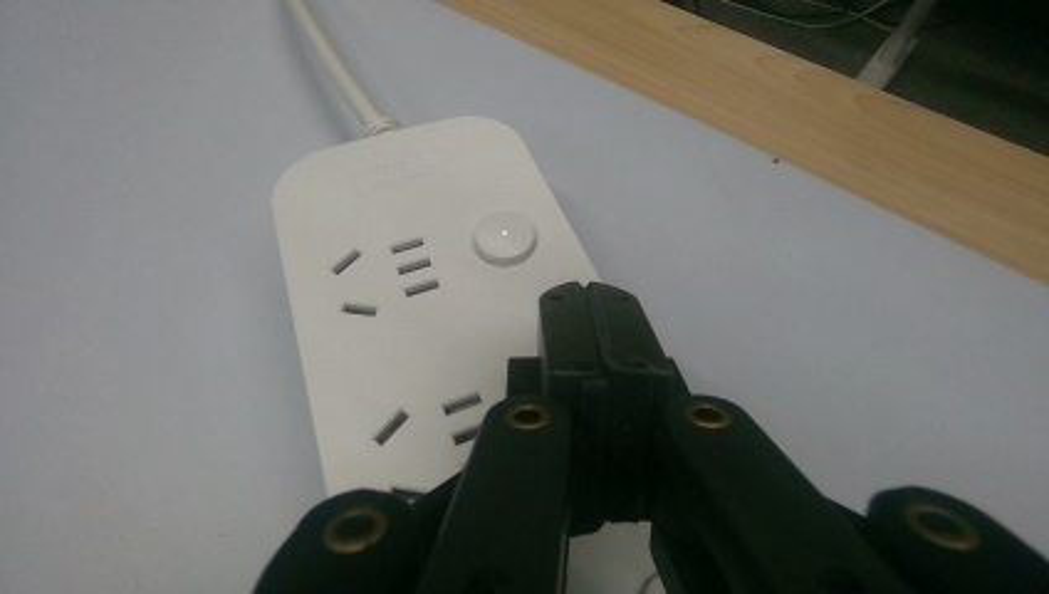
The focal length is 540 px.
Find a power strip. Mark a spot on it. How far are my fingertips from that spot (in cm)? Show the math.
Where the fingertips would meet: pixel (566, 328), depth ≈ 11.2 cm
Power strip: pixel (421, 308), depth ≈ 11.9 cm
Ahead = object depth - fingertip depth = 11.9 - 11.2 = 0.7 cm
Right of the fingertips ≈ -3.1 cm
Down from the fingertips ≈ -0.4 cm
Straight-line distance = √(ahead² + right² + down²) = √(0.7² + (-3.1)² + (-0.4)²) = 3.2 cm
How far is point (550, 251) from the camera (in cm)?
12.9
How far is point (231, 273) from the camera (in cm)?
16.2
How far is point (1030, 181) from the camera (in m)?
0.219
